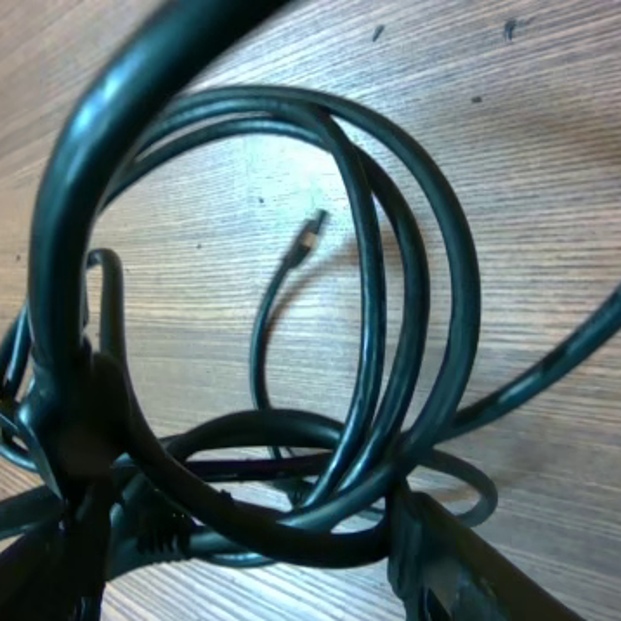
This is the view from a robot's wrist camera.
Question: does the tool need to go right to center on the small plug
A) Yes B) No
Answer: A) Yes

